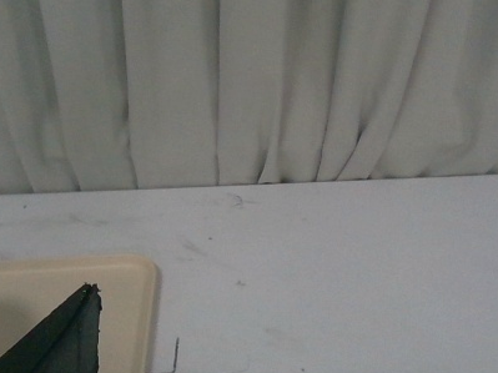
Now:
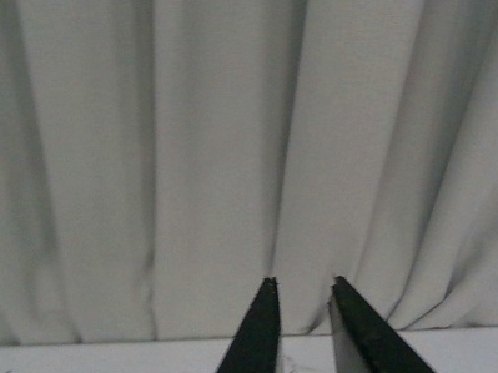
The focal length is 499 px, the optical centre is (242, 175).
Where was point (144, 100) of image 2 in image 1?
out of view
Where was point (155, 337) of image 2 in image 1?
[135, 184]
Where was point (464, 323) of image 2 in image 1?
[381, 175]
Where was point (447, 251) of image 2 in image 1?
[350, 101]
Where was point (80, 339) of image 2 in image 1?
[78, 187]
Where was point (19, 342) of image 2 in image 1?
[31, 189]
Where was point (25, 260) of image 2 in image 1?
[33, 111]
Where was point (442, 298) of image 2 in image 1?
[355, 145]
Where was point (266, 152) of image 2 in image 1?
[204, 19]
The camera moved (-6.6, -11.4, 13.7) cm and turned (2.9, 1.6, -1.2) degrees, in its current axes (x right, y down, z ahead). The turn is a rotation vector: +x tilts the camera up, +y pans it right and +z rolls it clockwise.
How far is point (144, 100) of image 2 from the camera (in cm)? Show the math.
Match in image 1: out of view, so can't triangulate
Depth ≈ 33.3 cm
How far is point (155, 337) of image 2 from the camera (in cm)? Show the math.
Match in image 1: (135, 184)
Lens distortion: small
Corrected for the turn = (135, 184) rotated by (-2.9, -1.6, 1.2) degrees = (120, 207)
Shift in y = 207 − 337 = -130 px
Pixels from centre = 207 − 175 = 32 px
Depth = (focal length × move down − pixels from centre × move ahead) ÷ shift = (499 × (-11.4) − 32 × 13.7) ÷ (-130) = (-5688.6 − 438.4) ÷ (-130) = -6127 ÷ (-130) = 47.1 cm
